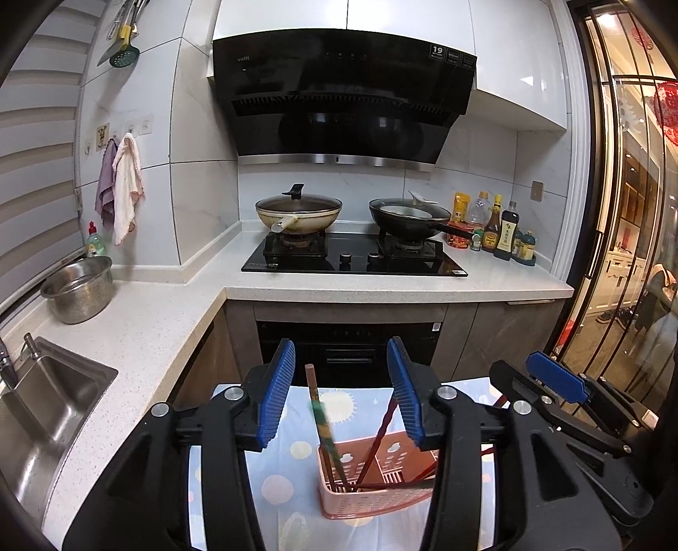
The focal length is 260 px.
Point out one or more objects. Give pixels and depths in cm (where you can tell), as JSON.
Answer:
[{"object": "dotted blue cloth", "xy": [297, 466], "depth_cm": 30.7}, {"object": "steel bowl", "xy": [81, 288]}, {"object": "sink", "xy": [38, 407]}, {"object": "glass door", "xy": [627, 254]}, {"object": "green chopstick", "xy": [321, 420]}, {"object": "pink perforated utensil basket", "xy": [373, 496], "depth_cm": 18.7}]

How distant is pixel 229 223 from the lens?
1.063 metres

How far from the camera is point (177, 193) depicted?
0.610 metres

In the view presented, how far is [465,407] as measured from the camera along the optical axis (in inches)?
2.78

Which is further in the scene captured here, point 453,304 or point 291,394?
point 453,304

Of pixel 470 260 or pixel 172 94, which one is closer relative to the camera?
pixel 172 94

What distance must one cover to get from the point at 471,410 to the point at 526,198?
1422 millimetres

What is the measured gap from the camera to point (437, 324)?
2.601 ft

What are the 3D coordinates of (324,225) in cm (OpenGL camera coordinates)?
(-5.2, 17.3, -89.9)

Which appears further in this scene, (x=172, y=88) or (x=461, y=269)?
(x=461, y=269)

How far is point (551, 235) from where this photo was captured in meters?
0.895

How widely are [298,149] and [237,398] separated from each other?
3.605ft

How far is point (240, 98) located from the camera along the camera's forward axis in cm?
70.7

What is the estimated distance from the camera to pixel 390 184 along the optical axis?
115.9cm

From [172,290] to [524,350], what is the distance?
1341 millimetres

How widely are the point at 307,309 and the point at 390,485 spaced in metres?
0.586

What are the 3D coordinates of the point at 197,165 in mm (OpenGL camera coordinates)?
(-464, 356, -705)

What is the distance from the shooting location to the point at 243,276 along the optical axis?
0.750m
